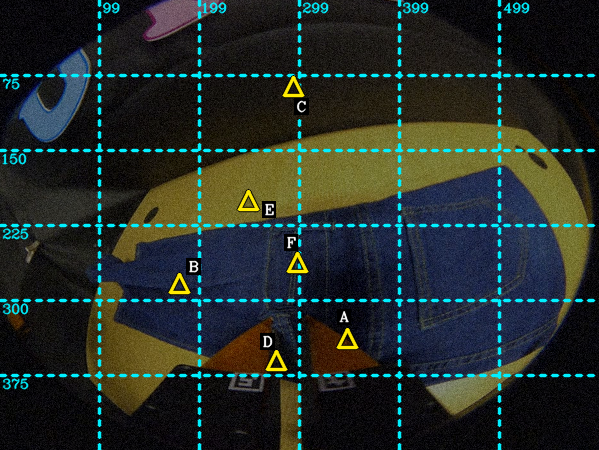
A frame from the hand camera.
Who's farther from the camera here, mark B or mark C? mark C
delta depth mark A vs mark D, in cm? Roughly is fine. 5
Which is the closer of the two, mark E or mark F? mark F
